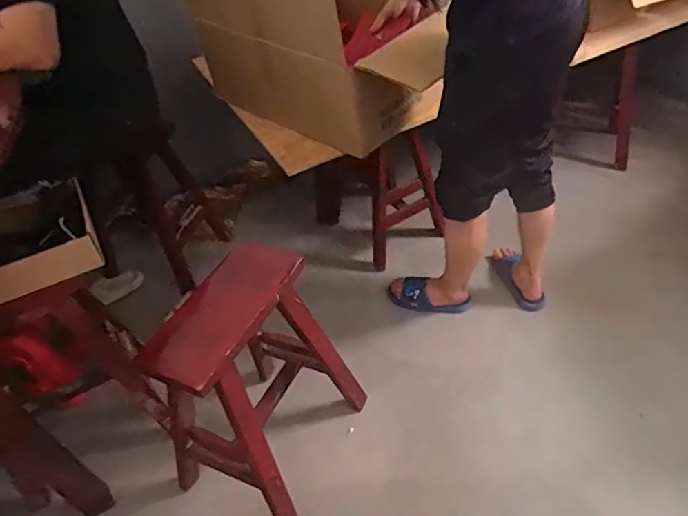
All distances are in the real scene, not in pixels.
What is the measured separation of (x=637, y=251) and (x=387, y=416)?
3.717 ft

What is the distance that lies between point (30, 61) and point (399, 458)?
1.266 metres

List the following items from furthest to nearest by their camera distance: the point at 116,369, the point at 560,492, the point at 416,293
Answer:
1. the point at 416,293
2. the point at 116,369
3. the point at 560,492

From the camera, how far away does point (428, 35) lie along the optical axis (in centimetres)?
121.8

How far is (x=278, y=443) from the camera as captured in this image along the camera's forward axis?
1.368 metres

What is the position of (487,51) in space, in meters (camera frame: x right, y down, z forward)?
(0.285, -0.408, 1.034)

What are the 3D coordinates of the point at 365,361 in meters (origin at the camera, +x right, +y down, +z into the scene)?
(0.064, 0.302, 1.515)

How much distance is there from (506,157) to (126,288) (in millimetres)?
1482

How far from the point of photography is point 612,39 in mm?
1822

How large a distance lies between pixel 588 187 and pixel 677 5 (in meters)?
0.717

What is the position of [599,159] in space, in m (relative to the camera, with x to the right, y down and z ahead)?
(1.105, -0.427, 2.207)

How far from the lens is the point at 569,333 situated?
1548 millimetres

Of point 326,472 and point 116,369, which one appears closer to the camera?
point 326,472

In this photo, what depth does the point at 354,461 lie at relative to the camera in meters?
1.361

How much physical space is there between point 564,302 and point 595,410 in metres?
0.385

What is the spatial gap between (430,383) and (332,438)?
0.312m

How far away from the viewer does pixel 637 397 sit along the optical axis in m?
1.367

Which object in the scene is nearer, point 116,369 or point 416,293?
point 116,369

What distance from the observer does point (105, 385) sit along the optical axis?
149.7 cm

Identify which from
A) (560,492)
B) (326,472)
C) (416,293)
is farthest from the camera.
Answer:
(416,293)

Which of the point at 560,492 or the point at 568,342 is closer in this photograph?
the point at 560,492

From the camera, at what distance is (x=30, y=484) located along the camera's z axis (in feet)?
4.159

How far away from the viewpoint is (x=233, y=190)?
2.325 meters
